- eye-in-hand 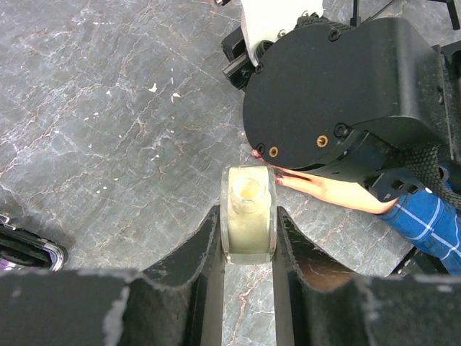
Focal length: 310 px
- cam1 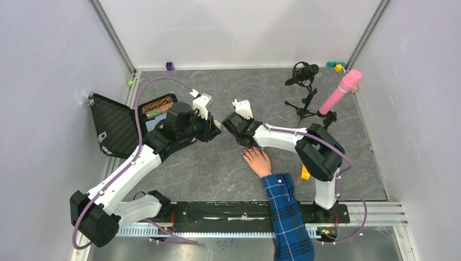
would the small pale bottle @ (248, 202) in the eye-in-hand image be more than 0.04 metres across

no

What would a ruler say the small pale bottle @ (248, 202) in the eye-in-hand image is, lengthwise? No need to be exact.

0.04 metres

